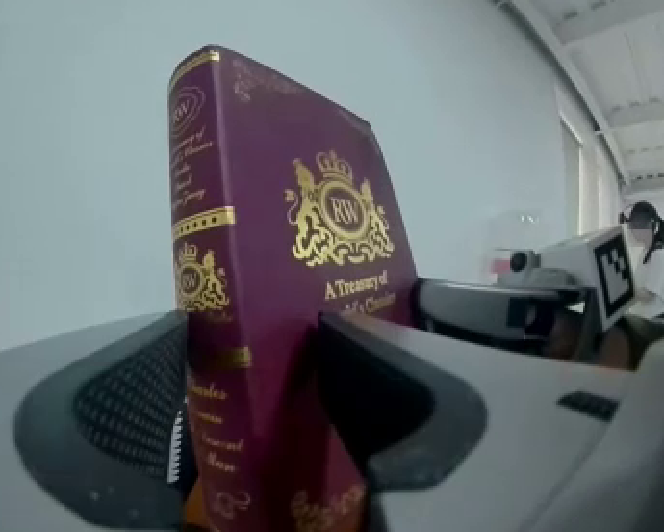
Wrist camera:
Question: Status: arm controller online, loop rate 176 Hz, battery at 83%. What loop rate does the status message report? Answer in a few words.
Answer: 176 Hz

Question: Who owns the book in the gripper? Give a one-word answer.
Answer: Unknown

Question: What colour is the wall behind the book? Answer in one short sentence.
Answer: The wall is a pale bluish grey.

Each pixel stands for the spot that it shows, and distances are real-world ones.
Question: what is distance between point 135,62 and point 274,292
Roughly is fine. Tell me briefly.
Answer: Approximately 710 millimeters.

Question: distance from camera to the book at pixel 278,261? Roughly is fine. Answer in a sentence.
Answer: The depth is 106 millimeters.

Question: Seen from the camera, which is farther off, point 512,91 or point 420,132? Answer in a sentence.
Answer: That's point 512,91.

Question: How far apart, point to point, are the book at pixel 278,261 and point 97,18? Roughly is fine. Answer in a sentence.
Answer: It's about 796 millimeters.

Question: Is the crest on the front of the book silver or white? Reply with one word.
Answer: Gold

